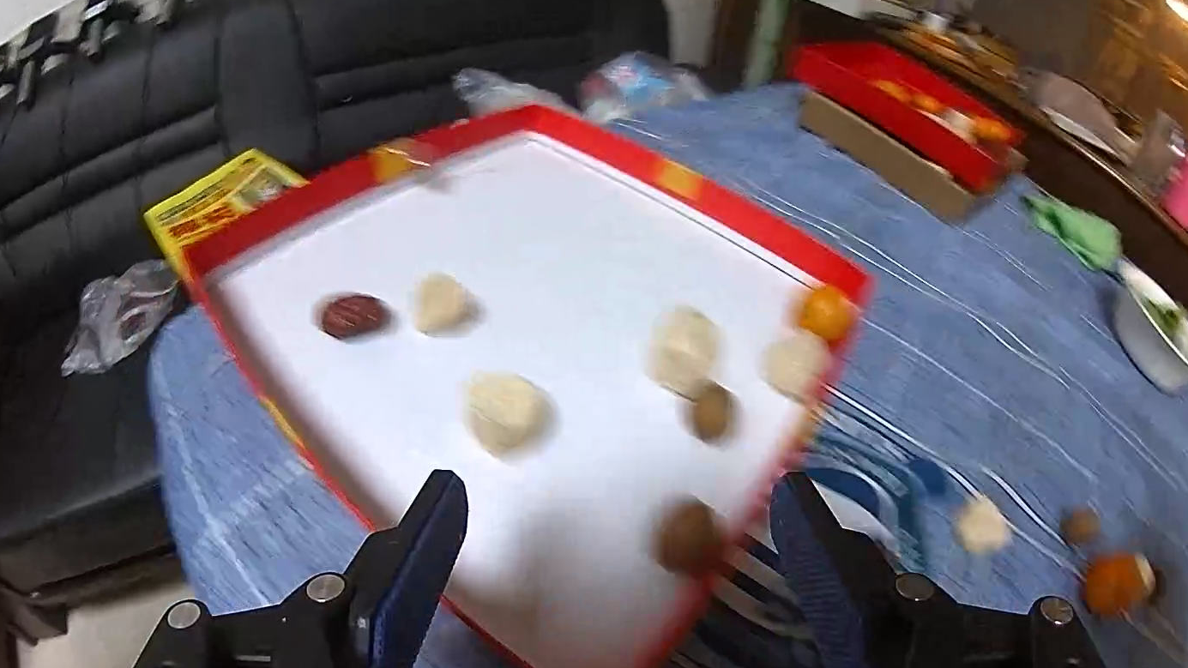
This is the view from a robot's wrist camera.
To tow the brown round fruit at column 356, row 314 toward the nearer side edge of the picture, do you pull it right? no
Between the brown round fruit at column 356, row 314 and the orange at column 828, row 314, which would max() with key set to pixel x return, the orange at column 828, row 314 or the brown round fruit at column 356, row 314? the orange
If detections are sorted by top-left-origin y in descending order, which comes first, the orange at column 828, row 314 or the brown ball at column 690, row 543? the brown ball
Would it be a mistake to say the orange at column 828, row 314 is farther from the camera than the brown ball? no
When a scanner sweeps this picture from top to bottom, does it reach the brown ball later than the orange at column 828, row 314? yes
